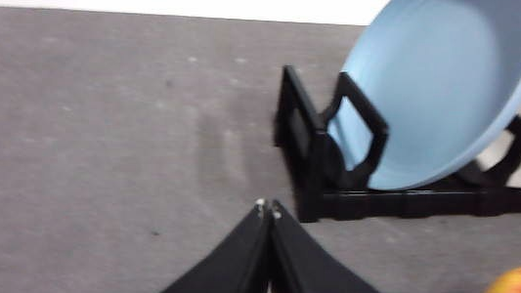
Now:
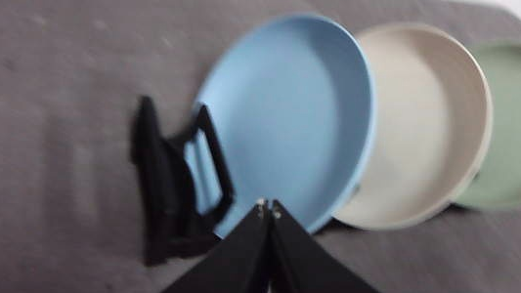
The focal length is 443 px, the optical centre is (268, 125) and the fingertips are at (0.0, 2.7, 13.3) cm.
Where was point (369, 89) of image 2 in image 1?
out of view
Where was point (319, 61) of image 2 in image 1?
[473, 10]
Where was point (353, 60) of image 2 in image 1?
out of view
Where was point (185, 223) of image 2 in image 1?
[334, 180]
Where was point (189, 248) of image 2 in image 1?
[338, 209]
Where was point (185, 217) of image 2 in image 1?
[332, 177]
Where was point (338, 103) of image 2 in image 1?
[497, 42]
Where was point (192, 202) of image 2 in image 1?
[340, 162]
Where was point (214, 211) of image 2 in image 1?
[366, 160]
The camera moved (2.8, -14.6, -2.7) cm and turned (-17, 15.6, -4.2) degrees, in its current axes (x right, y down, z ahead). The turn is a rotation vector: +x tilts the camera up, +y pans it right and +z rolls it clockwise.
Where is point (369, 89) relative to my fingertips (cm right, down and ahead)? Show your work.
Same point in image 1: out of view, so can't triangulate
Depth by eye: about 32.1 cm
Right of the camera = (x - centre x) * depth / focal length = (369 - 268) * 32.1 / 443 = 7.3 cm
Down from the camera = (y - centre y) * depth / focal length = (89 - 125) * 32.1 / 443 = -2.6 cm
Offset = (right, down, depth) - fingertips = (7.3, -2.6, 32.1) - (0.0, 2.7, 13.3) = (7.3, -5.3, 18.8) cm
If I closed now, would that point be between the fingertips? no
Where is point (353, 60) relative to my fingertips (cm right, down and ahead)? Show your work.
Same point in image 1: out of view, so can't triangulate
Depth by eye: about 34.1 cm
Right of the camera = (x - centre x) * depth / focal length = (353 - 268) * 34.1 / 443 = 6.5 cm
Down from the camera = (y - centre y) * depth / focal length = (60 - 125) * 34.1 / 443 = -5.0 cm
Offset = (right, down, depth) - fingertips = (6.5, -5.0, 34.1) - (0.0, 2.7, 13.3) = (6.5, -7.7, 20.8) cm
If I closed now, would that point be between the fingertips? no
